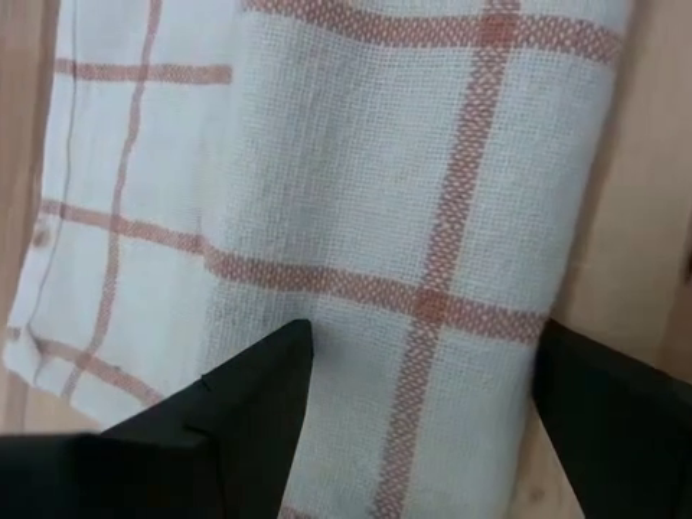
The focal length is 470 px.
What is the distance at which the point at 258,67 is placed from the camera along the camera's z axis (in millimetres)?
108

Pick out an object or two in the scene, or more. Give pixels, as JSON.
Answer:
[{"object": "thick band", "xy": [407, 216]}]

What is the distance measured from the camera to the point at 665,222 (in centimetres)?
8.4

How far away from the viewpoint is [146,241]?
157 mm

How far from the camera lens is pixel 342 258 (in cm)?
11.1

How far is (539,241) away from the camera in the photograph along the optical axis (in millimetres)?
91

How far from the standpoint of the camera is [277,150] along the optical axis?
109mm

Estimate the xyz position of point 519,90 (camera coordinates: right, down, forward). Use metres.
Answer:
(0.034, -0.033, 0.090)

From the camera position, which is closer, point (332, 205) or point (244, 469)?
point (244, 469)

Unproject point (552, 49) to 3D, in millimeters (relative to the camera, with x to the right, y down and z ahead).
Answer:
(40, -40, 87)

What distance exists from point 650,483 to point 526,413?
0.117 feet

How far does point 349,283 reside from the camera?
0.362ft

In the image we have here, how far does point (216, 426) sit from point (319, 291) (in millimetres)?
55

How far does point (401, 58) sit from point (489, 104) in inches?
0.94

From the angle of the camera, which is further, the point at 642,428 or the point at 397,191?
the point at 397,191

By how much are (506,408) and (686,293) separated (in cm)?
4.1

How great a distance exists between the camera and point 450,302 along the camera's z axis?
98 mm
